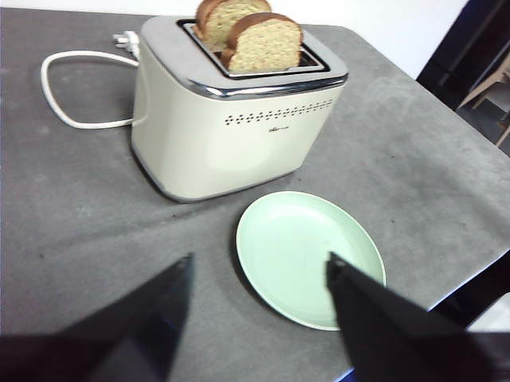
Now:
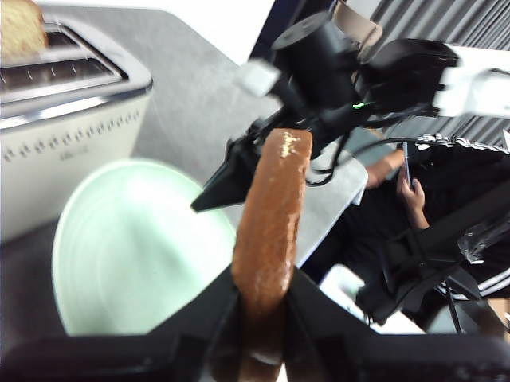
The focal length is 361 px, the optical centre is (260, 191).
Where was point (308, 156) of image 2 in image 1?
moved
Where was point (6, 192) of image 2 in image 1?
[228, 150]
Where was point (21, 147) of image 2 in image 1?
[248, 114]
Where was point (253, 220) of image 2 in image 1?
moved
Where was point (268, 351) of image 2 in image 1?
moved
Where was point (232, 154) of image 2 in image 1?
moved
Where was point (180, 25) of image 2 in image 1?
[358, 40]
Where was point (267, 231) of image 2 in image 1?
moved
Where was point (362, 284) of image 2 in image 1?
out of view
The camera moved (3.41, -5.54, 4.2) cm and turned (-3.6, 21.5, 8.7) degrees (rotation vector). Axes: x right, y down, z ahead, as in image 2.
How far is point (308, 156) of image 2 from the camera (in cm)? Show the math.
In image 1: it moved, so can't triangulate
Depth by eye ≈ 11.8 cm
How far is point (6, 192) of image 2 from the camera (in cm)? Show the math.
In image 1: (228, 150)
Lens distortion: small
Corrected for the turn = (228, 150) rotated by (3.6, -21.5, -8.7) degrees = (70, 138)
Shift in x = 70 - 6 = 64 px
Pixels from centre = 70 - 260 = -190 px
Depth = (focal length × move right - pixels from centre × move ahead) / shift = (361 × 3.41 - (-190) × 4.2) / 64 = (1231.01 - (-798)) / 64 = 2029.01 / 64 = 31.7 cm
